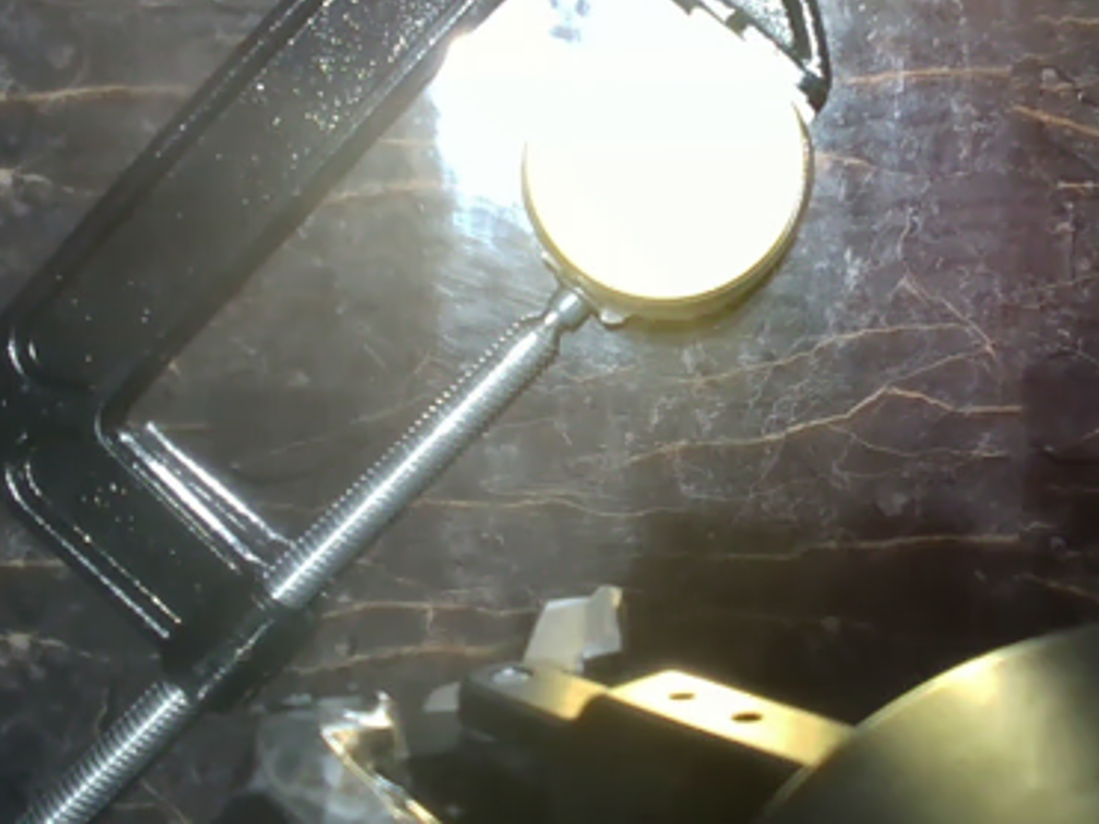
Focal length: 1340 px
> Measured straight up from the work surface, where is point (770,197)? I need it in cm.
Around 8.9 cm.
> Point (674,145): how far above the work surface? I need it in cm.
Around 9.0 cm.
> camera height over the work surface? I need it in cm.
Around 42.4 cm.
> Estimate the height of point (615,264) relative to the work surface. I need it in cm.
Around 8.8 cm.
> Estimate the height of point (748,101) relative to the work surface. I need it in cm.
Around 8.9 cm.
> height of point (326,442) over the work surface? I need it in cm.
Around 0.0 cm.
